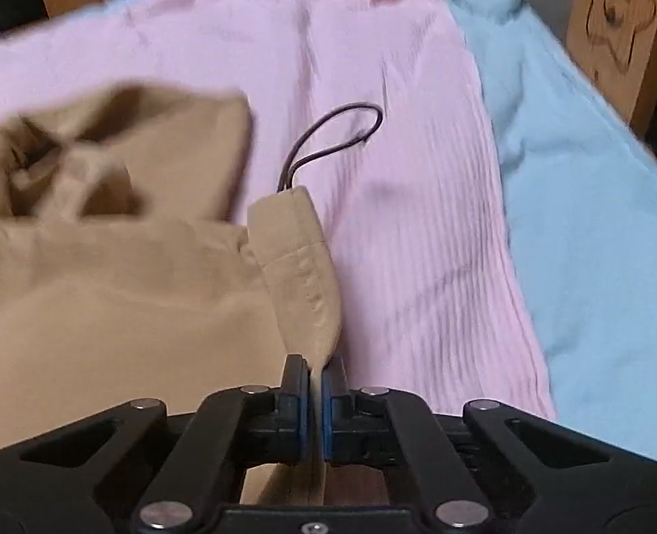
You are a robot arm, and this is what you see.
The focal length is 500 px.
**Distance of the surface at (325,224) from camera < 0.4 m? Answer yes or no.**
yes

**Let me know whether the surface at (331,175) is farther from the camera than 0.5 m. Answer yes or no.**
no

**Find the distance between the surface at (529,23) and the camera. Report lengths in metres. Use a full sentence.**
Relative to the camera, the surface at (529,23) sits at a depth of 0.398 m.

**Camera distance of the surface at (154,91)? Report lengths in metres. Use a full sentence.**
The image puts the surface at (154,91) at a depth of 0.291 m.

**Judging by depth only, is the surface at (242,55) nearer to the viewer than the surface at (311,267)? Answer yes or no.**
no

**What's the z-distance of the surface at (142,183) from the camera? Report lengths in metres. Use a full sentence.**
The surface at (142,183) has a depth from the camera of 0.255 m.

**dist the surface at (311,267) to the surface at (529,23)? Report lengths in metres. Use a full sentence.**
Between the surface at (311,267) and the surface at (529,23), the distance is 0.373 m.

